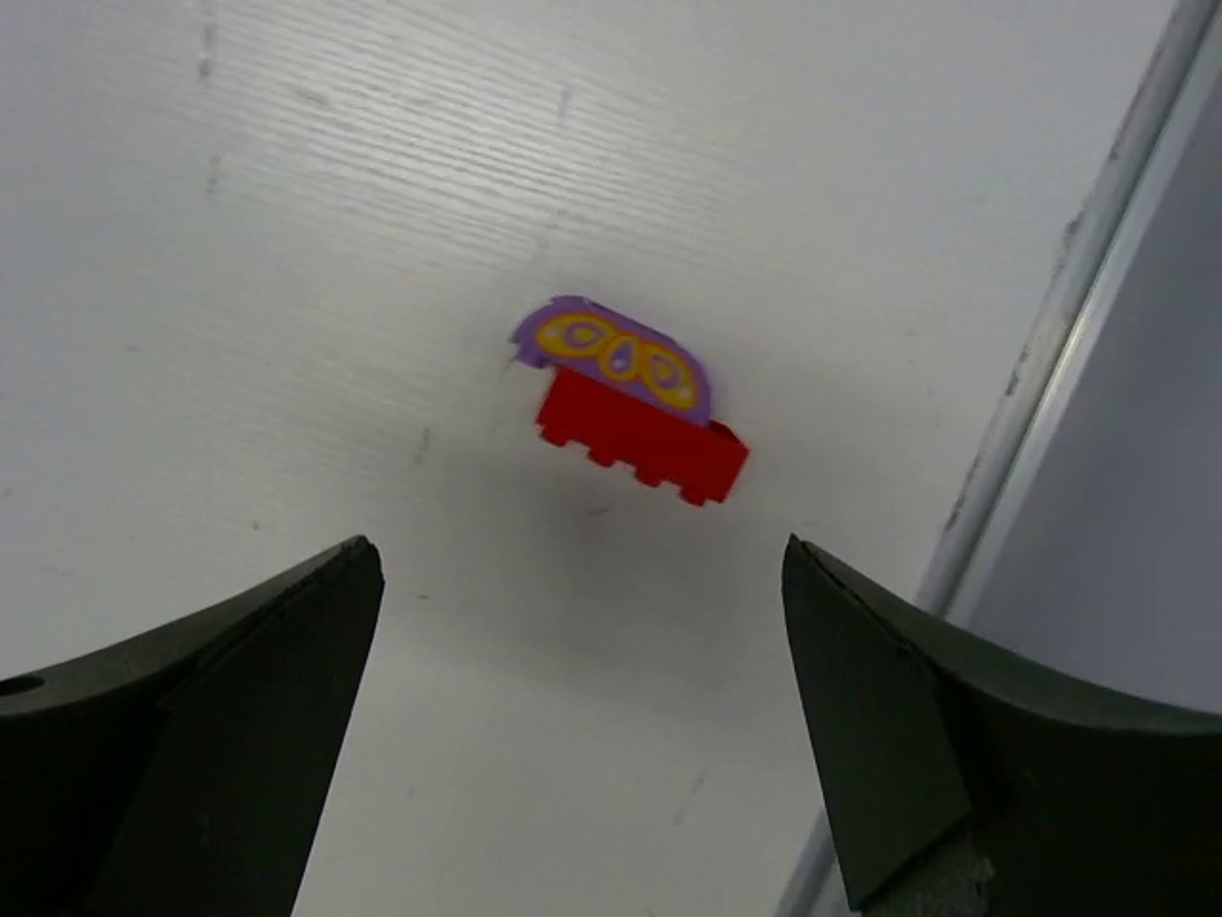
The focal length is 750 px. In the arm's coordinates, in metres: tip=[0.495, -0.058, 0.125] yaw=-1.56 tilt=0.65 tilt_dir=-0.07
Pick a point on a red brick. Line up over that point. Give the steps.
Red brick: at (640, 442)
Spot straight below the gripper: (573, 442)
Offset right in the picture ≈ 0.020 m
Offset up in the picture ≈ 0.007 m
Picture right, in the arm's axes = (cos(yaw), sin(yaw)) = (cos(-1.56), sin(-1.56)) = (0.011, -1.000)
Picture up, in the arm's axes = (-sin(yaw), cos(yaw)) = (1.000, 0.011)
Move = offset right · picture right + offset up · picture up = 0.020 · (0.011, -1.000) + 0.007 · (1.000, 0.011) = (0.007, -0.020) m
Target = tip + move = (0.495, -0.058) + (0.007, -0.020) = (0.502, -0.078) m
Length of the move = √(0.007² + (-0.020)²) = 0.021 m
Lined up already (within 0.02 m)? 0.021 ≥ 0.02, so no
